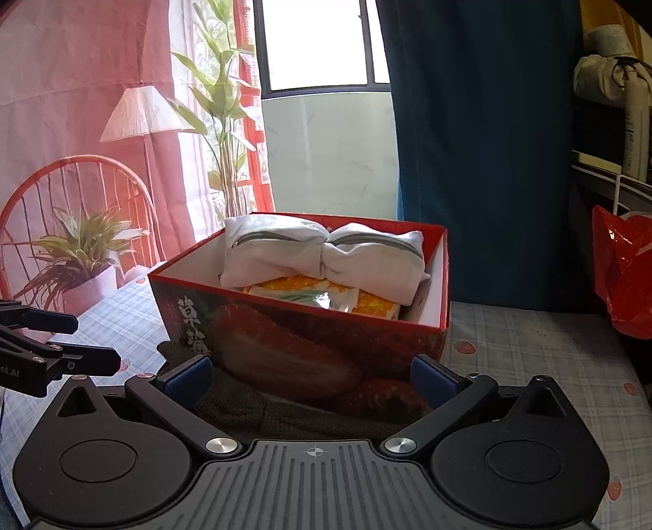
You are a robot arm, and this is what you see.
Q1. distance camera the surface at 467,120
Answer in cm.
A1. I'd estimate 33.0 cm.

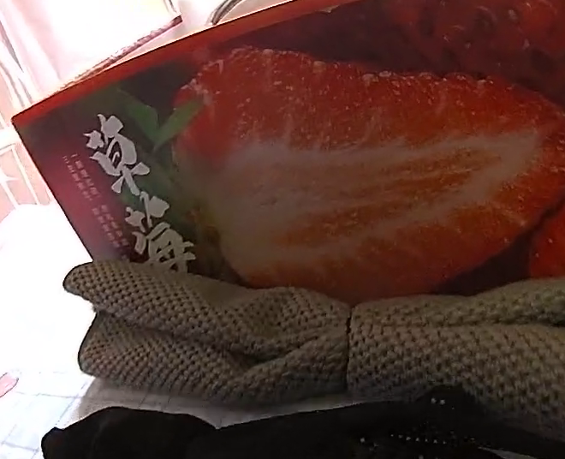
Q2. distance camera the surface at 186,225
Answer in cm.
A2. I'd estimate 28.2 cm.

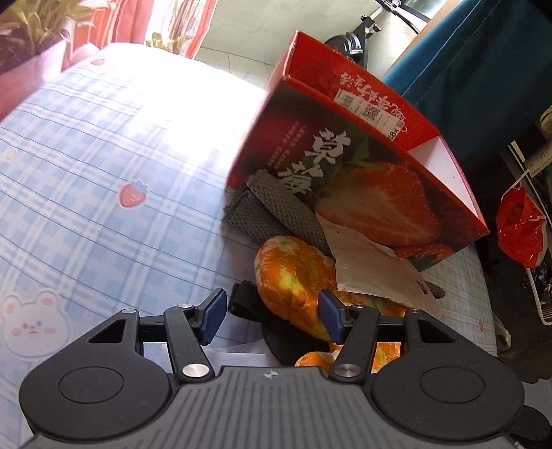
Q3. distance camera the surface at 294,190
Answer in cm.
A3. I'd estimate 24.7 cm.

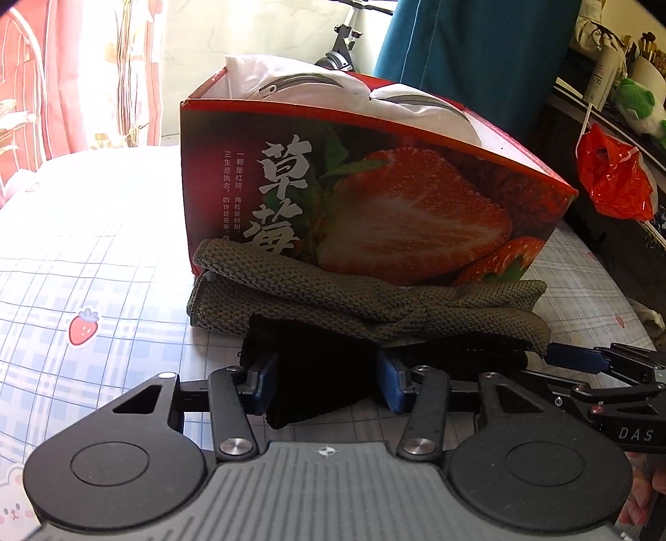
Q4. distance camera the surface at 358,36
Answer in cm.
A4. I'd estimate 117.6 cm.

